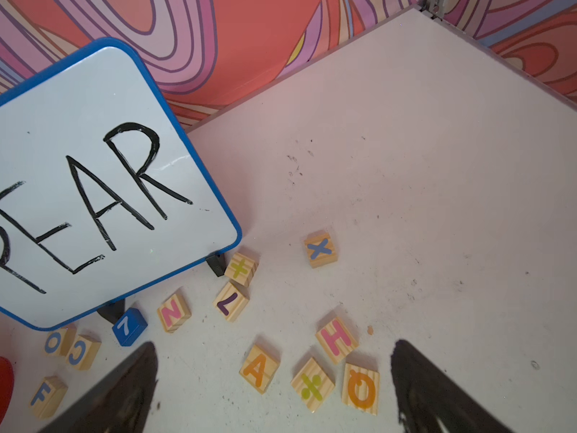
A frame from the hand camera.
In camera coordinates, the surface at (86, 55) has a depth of 18.6 cm.
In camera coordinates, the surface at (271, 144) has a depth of 39.1 cm.
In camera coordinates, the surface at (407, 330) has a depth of 24.7 cm.
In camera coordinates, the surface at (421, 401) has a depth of 7.9 cm.
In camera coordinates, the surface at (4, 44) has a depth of 30.1 cm.
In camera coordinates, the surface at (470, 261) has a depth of 26.2 cm.
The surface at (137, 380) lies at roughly 8.0 cm from the camera.
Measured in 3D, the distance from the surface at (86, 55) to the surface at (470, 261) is 39.5 cm.
